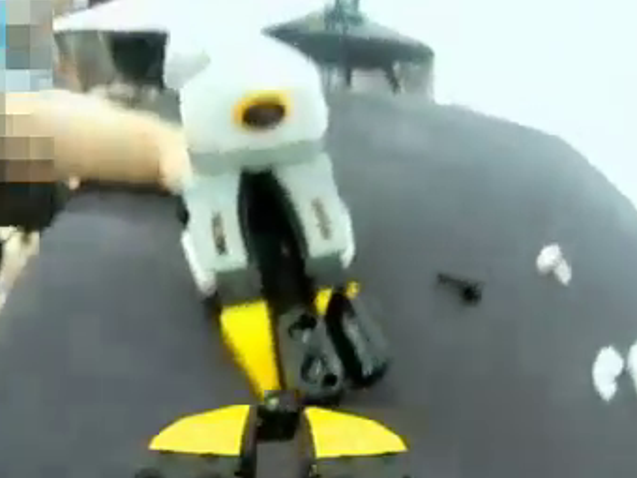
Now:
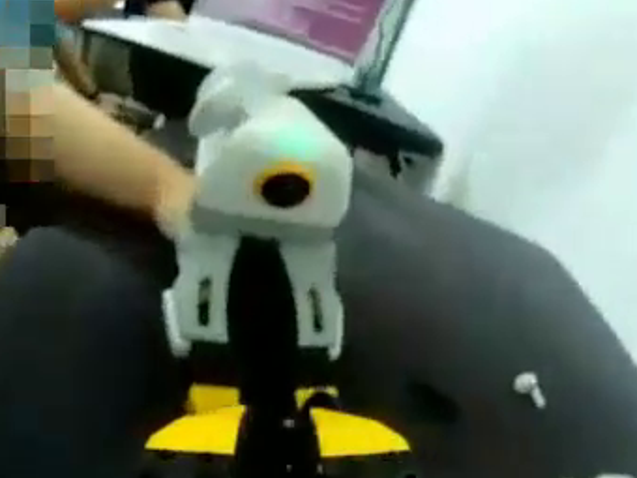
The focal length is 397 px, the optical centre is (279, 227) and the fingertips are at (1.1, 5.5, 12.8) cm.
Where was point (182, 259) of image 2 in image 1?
[192, 205]
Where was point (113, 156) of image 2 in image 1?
[105, 133]
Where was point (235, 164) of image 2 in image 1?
[210, 104]
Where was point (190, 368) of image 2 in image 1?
[217, 302]
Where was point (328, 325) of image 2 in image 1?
[337, 230]
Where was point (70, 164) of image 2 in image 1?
[67, 154]
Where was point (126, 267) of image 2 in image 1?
[144, 226]
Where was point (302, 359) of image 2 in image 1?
[318, 268]
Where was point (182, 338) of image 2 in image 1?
[206, 272]
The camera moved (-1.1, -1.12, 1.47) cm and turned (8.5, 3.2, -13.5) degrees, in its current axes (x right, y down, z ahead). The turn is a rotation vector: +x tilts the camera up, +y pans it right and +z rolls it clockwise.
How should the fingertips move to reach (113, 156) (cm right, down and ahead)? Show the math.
Match in image 1: (105, 133)
Lens distortion: too large to triangulate
Depth by eye: about 26.9 cm
Right of the camera: about -12.2 cm
Down from the camera: about -5.2 cm
From the fingertips = (right, down, depth) - fingertips = (-12.2, -5.2, 26.9) - (1.1, 5.5, 12.8) = (-13.3, -10.7, 14.1) cm
Between the fingers? no
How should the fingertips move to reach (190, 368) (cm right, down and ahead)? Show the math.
Match in image 1: (217, 302)
Lens distortion: too large to triangulate
Depth by eye: about 16.3 cm
Right of the camera: about -3.9 cm
Down from the camera: about 6.2 cm
From the fingertips = (right, down, depth) - fingertips = (-3.9, 6.2, 16.3) - (1.1, 5.5, 12.8) = (-5.0, 0.7, 3.5) cm
Between the fingers? no
